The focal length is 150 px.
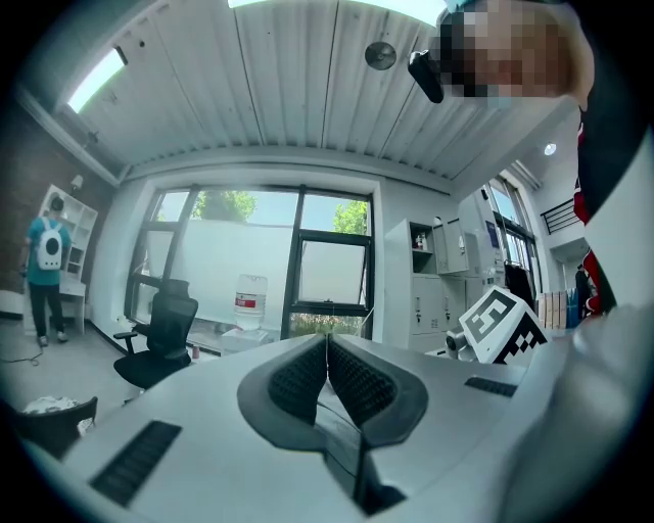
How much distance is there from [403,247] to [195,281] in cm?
257.6

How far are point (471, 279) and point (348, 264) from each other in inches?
56.08

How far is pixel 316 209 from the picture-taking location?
213.2cm

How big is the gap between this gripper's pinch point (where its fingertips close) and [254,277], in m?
1.31

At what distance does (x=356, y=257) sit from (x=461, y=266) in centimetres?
126.1

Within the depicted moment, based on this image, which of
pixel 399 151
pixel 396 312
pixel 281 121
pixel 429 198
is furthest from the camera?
pixel 429 198

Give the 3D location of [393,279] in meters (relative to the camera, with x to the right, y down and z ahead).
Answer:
(0.618, 0.184, 1.391)

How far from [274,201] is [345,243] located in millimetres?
1191

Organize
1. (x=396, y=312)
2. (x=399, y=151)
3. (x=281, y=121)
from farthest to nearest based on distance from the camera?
(x=399, y=151)
(x=281, y=121)
(x=396, y=312)

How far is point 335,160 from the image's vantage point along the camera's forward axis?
178.7 centimetres

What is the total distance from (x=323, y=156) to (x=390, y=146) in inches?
35.34

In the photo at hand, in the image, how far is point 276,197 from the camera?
2.12 metres

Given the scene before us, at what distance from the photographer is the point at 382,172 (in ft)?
6.16

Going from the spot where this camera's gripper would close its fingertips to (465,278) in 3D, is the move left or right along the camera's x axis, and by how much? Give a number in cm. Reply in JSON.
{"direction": "right", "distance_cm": 131.5}

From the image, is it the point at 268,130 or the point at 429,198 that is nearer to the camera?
the point at 268,130

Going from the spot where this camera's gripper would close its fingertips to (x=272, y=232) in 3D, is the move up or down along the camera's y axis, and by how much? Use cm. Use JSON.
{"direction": "up", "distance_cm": 42.2}

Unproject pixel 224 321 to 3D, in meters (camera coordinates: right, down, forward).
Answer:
(-1.349, 0.800, 1.720)

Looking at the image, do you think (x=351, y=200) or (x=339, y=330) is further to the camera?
(x=351, y=200)

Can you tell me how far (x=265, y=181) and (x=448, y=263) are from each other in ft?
7.98

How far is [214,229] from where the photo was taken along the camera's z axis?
193.5 centimetres

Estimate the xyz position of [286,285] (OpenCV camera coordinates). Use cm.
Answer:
(-47.3, 29.3, 171.7)

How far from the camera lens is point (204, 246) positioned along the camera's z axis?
6.139ft

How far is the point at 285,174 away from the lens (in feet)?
6.17

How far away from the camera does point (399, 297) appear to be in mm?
1262

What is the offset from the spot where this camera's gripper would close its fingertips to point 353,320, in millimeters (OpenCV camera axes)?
(298, 694, 1721)

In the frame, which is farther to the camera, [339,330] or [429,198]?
[429,198]

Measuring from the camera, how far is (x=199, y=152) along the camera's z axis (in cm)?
164.3
